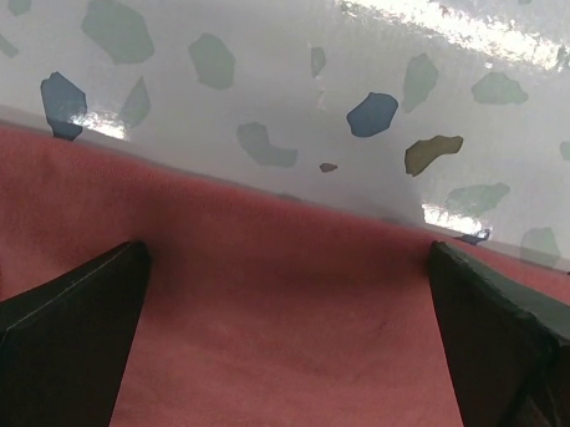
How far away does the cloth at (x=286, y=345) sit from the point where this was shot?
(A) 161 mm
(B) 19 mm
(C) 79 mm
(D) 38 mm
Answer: A
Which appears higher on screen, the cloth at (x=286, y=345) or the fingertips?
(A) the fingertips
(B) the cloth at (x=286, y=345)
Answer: A
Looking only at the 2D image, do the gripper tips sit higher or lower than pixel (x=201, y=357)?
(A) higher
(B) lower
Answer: A
